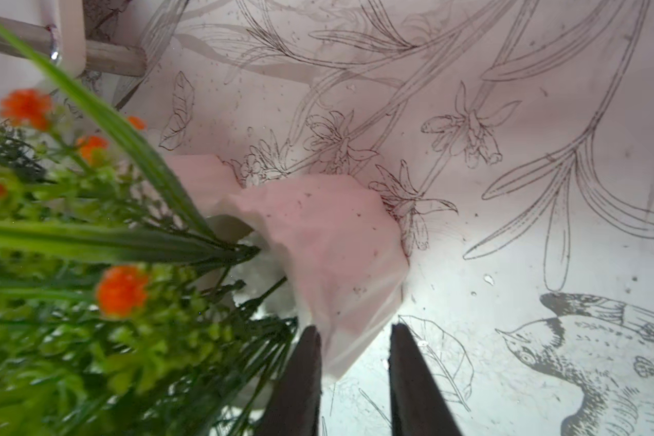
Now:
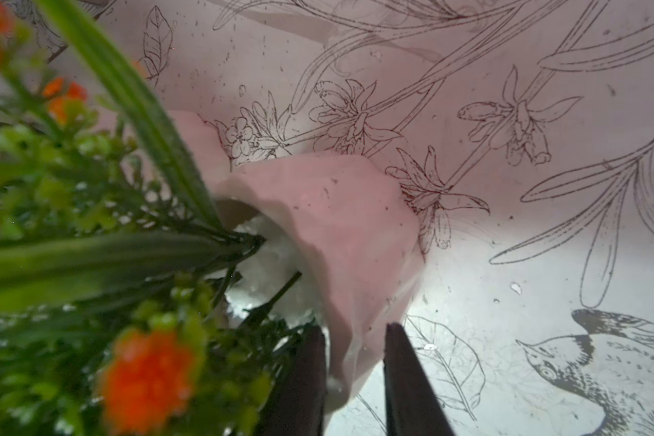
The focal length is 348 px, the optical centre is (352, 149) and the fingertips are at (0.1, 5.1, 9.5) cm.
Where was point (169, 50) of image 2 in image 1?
[192, 106]
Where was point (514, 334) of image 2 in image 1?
[493, 324]
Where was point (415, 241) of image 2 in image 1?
[396, 245]
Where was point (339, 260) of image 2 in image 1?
[306, 255]
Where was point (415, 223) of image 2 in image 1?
[395, 229]
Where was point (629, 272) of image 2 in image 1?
[584, 253]
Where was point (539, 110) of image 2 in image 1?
[487, 116]
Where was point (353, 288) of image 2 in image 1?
[320, 277]
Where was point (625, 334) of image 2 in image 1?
[590, 313]
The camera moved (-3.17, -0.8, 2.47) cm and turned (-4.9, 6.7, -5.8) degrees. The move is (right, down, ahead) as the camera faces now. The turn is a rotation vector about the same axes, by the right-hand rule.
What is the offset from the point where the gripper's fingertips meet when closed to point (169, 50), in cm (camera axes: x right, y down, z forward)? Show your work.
Same point in image 1: (192, 106)
Lens distortion: small
With the camera's turn undone = (192, 106) rotated by (4.9, -6.7, 5.8) degrees = (144, 52)
Disparity in x = 144 − 169 = -25 px
Pixels from centre = 144 − 352 = -208 px
Depth = (focal length × move right − pixels from centre × move ahead) ÷ disparity = (348 × (-3.17) − (-208) × 2.47) ÷ (-25) = (-1103.16 − (-513.76)) ÷ (-25) = -589.4 ÷ (-25) = 23.6 cm
Right of the camera ≈ -12.4 cm
Down from the camera ≈ -6.3 cm
From the fingertips = (right, down, depth) − fingertips = (-12.4, -6.3, 23.6) − (0.1, 5.1, 9.5) = (-12.5, -11.4, 14.1) cm
Between the fingers? no
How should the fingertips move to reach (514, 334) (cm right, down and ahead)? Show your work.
Same point in image 1: (493, 324)
Lens distortion: small
With the camera's turn undone = (493, 324) rotated by (4.9, -6.7, 5.8) degrees = (428, 293)
Disparity in x = 428 − 514 = -86 px
Pixels from centre = 428 − 352 = 76 px
Depth = (focal length × move right − pixels from centre × move ahead) ÷ disparity = (348 × (-3.17) − 76 × 2.47) ÷ (-86) = (-1103.16 − 187.72) ÷ (-86) = -1290.88 ÷ (-86) = 15.0 cm
Right of the camera ≈ 7.0 cm
Down from the camera ≈ 7.5 cm
From the fingertips = (right, down, depth) − fingertips = (7.0, 7.5, 15.0) − (0.1, 5.1, 9.5) = (6.9, 2.4, 5.5) cm
Between the fingers? no
